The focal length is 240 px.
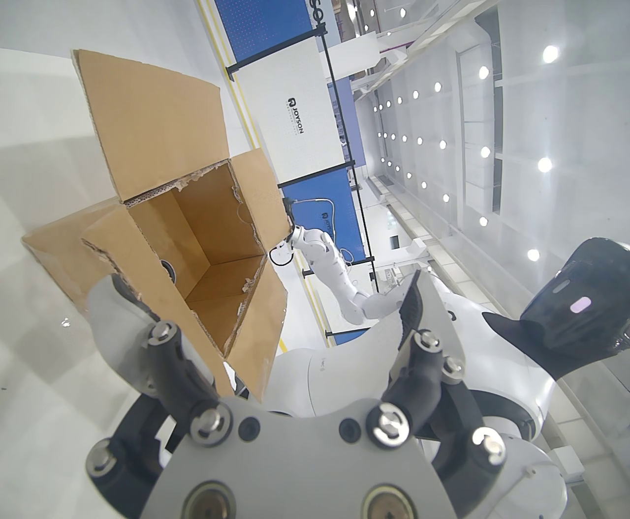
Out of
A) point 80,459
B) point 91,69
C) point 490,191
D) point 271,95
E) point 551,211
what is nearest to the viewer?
point 91,69

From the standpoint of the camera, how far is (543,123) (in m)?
3.400

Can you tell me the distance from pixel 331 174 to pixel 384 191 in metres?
4.717

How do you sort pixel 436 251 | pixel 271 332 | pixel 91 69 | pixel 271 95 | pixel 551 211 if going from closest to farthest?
pixel 91 69 < pixel 271 332 < pixel 271 95 < pixel 551 211 < pixel 436 251

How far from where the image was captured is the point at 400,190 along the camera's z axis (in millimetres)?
7186

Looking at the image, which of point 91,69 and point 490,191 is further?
point 490,191

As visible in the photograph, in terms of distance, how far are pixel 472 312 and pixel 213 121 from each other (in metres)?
0.599

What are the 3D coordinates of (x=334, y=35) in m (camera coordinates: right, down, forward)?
(0.549, -3.774, 3.668)

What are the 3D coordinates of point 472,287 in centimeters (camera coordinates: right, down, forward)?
(407.2, 55.3, 545.2)

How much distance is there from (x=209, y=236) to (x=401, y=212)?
286.25 inches

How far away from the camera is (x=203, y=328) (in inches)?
11.51

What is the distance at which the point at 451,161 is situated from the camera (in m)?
5.444

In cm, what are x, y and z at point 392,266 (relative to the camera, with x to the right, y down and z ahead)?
(238.9, 7.0, 613.7)

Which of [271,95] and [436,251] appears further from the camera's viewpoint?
[436,251]

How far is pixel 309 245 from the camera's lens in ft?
2.592

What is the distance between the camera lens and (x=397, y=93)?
21.037 ft

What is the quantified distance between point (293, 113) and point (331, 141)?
0.557m

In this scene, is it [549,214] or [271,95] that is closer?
[271,95]

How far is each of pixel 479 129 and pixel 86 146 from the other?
6.336 metres

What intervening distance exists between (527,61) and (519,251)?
10.771 ft

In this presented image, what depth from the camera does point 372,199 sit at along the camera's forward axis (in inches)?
270.51

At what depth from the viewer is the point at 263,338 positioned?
44.0 cm

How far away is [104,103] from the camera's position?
183 millimetres
